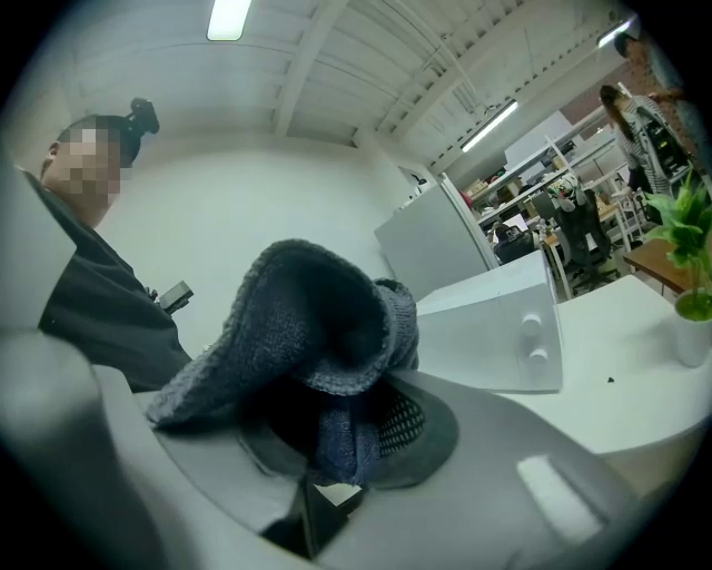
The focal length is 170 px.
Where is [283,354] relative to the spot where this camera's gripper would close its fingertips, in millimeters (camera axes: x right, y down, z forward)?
(-25, -19, -36)

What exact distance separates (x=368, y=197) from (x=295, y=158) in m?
0.73

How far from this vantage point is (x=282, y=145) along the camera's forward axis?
1.18 m

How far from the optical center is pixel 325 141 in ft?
4.89

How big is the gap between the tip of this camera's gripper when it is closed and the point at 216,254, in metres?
0.93

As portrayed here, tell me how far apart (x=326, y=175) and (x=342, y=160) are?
38.4cm

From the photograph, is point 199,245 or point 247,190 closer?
point 199,245

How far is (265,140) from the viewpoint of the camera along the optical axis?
43.80 inches

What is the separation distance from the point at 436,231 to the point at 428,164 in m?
3.06

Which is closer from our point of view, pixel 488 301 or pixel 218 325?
pixel 488 301

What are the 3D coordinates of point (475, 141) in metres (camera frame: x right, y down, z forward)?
(1.861, -2.114, 1.776)

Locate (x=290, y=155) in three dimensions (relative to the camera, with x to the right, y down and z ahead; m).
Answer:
(-0.529, -1.066, 1.185)

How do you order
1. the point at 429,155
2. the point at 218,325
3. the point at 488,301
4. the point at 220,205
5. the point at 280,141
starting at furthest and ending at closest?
the point at 429,155 → the point at 280,141 → the point at 220,205 → the point at 218,325 → the point at 488,301

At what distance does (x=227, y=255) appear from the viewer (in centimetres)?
73.1

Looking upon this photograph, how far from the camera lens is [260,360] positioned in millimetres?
63

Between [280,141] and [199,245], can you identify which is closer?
[199,245]

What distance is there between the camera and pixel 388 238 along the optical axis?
1.03 meters

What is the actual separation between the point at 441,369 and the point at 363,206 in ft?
4.23

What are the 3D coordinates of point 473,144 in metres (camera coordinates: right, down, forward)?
(1.838, -2.093, 1.816)

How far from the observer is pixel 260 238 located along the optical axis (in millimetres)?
846

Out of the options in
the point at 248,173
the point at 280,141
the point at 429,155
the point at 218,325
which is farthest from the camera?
the point at 429,155

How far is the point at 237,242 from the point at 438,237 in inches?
42.40

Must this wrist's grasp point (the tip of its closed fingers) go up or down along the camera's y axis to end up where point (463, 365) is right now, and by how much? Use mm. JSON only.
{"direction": "down", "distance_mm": 180}

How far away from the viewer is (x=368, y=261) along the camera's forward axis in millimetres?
1155

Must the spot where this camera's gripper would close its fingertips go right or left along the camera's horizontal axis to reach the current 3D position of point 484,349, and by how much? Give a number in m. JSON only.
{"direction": "right", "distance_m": 0.315}

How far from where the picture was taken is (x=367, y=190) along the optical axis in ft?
4.84

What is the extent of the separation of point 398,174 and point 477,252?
1.17 m
